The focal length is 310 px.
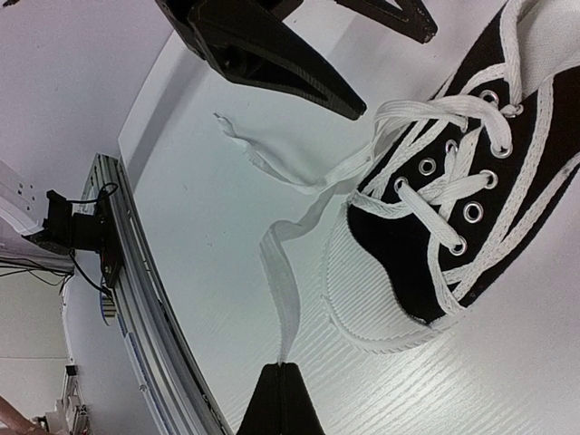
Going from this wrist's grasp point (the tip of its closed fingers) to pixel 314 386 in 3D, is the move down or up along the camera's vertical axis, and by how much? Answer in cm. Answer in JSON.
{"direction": "down", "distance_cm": 7.0}

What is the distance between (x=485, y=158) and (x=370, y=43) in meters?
0.160

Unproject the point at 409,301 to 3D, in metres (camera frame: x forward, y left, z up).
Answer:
(0.133, -0.058, -0.038)

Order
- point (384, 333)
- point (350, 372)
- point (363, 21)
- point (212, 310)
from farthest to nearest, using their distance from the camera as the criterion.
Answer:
point (212, 310) → point (363, 21) → point (350, 372) → point (384, 333)

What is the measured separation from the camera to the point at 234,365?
0.260m

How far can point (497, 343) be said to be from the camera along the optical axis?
0.431 feet

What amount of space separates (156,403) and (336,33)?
0.454 m

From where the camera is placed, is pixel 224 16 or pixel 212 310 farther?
pixel 212 310

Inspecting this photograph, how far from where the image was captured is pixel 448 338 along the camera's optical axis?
0.151 meters

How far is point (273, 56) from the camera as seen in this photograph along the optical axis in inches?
4.37

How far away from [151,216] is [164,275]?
0.304 ft

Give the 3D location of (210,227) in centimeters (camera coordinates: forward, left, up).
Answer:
(30.7, 7.3, -1.0)

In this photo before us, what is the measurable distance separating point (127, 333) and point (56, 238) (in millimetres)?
180

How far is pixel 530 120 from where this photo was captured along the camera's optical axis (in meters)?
0.081

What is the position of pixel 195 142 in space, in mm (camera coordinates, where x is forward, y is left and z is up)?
(353, 105, 90)

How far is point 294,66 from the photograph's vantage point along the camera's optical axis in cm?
11.2

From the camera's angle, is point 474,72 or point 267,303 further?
point 267,303

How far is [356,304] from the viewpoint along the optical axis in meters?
0.151

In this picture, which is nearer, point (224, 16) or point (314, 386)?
point (224, 16)

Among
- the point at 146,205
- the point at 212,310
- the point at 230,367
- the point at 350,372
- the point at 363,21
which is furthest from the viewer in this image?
the point at 146,205

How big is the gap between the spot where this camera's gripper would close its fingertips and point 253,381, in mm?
175

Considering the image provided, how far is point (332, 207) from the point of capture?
21.6 centimetres

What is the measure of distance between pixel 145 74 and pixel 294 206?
0.486 metres

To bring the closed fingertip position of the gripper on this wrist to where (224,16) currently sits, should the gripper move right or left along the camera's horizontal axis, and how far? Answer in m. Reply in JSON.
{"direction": "left", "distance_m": 0.022}

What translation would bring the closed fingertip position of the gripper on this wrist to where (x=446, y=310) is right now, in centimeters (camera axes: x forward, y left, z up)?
(2.7, -7.2, 1.2)

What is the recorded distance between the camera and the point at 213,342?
0.283m

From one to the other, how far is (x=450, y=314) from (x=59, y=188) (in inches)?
29.04
